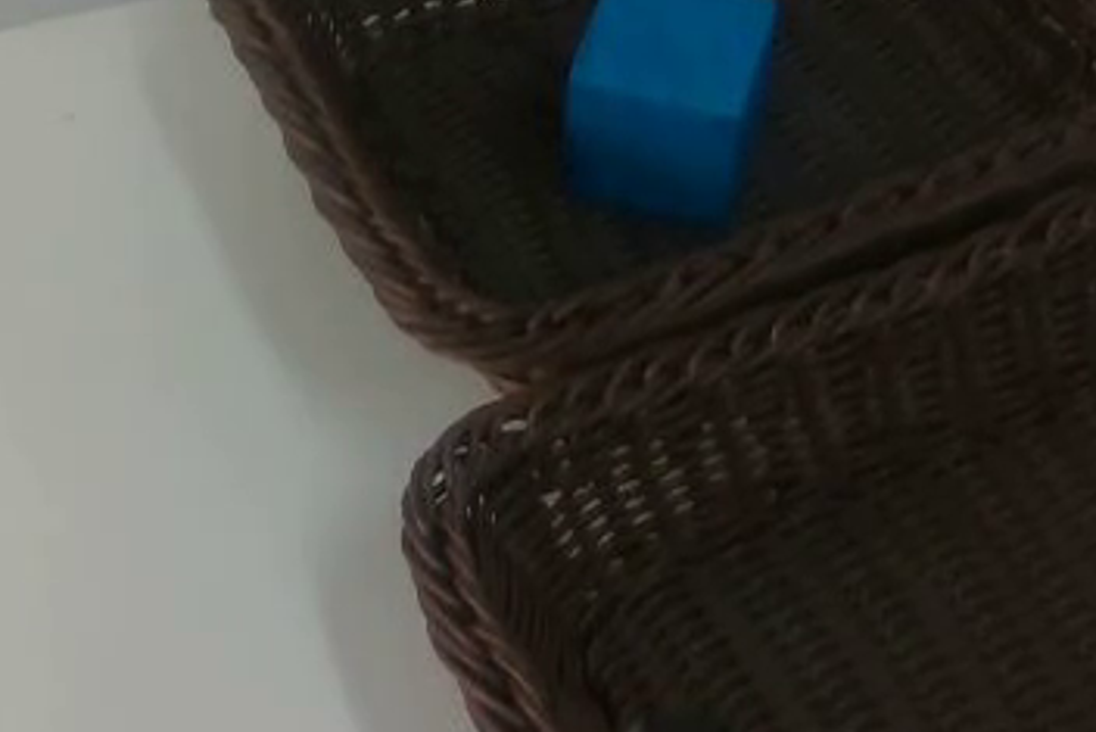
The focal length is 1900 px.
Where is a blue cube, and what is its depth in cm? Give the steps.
Position in the image: (667, 88)
Opposite edges: (570, 72), (757, 117)
Size in the image = sqrt((757 - 570)**2 + (117 - 72)**2) = 192 px
Actual size ~ 5.4 cm
Depth = focal length * actual size / size in the image = 1900 * 5.4 / 192 = 53.4 cm
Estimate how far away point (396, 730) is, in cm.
47.8
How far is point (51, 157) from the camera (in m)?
0.592
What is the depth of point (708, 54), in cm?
53.3
